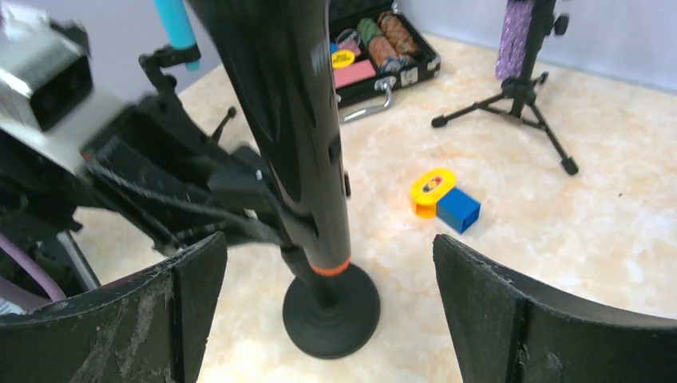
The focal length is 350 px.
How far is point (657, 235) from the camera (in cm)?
36.4
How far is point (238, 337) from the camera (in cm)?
39.3
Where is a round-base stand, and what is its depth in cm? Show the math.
Position in the image: (330, 331)
Opposite edges: (285, 326), (380, 303)
Span in pixels = √((380 - 285)² + (326 - 303)²) = 98 px
Real span ≈ 10.7 cm
Distance from the camera = focal length × real span / span in pixels = 350 × 10.7 / 98 = 38.2 cm
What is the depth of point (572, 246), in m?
0.376
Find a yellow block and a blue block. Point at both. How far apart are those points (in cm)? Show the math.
Yellow block: pixel (436, 183), depth ≈ 42.4 cm
Blue block: pixel (457, 205), depth ≈ 39.9 cm
Gap across the image ≈ 3.1 cm
Depth gap = 42.4 - 39.9 = 2.5 cm
Total distance = √(gap across the image² + depth gap²) = √(3.1² + 2.5²) = 4.0 cm
